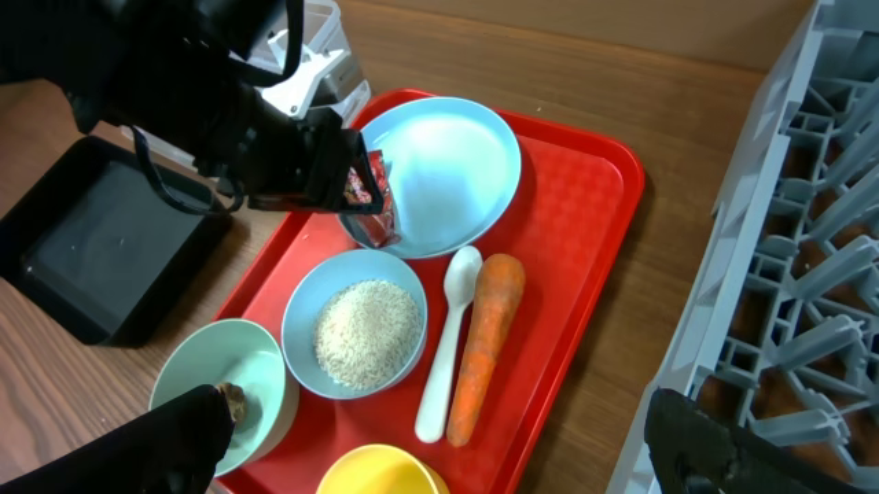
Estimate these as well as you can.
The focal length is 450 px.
approach-axis distance from the fingertips to the carrot located at 501,273	0.229 metres
sensor-to-pale blue-white bowl located at 361,265 distance	0.380 metres
fingertip-nearest of the red tray located at 559,228, the plate located at 444,139	the red tray
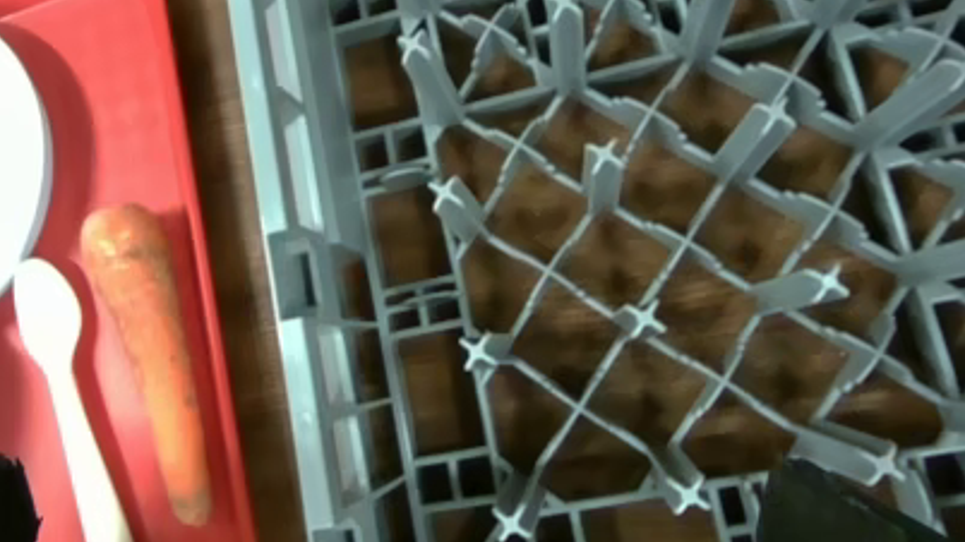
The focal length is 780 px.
approach-axis distance from the fingertips to the red tray located at 75,10	0.347 metres
sensor-to-carrot located at 123,238 distance	0.344 metres
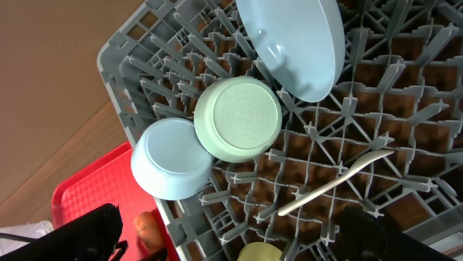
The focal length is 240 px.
approach-axis distance from the fingertips to the plate located at 294,29	0.221 metres
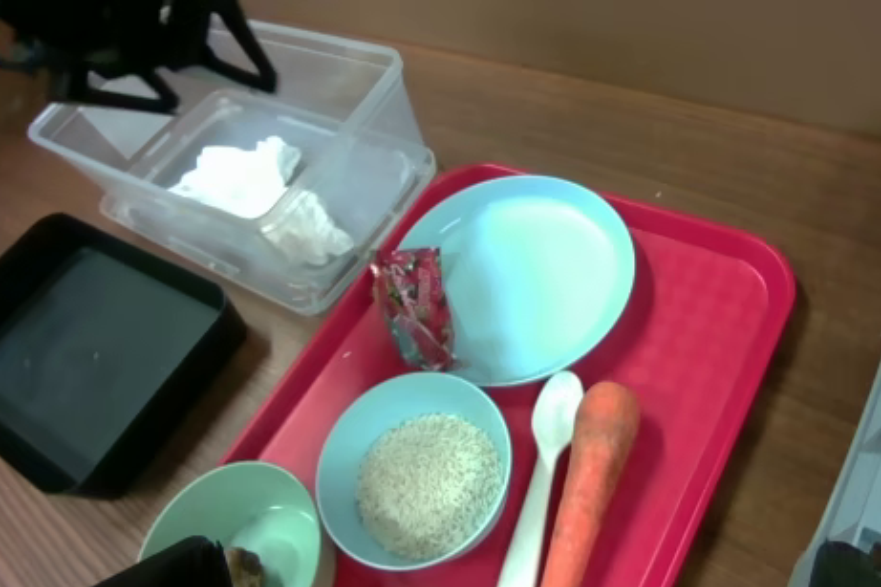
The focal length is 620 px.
approach-axis distance from the fingertips to the plate located at 532,238	0.399 metres
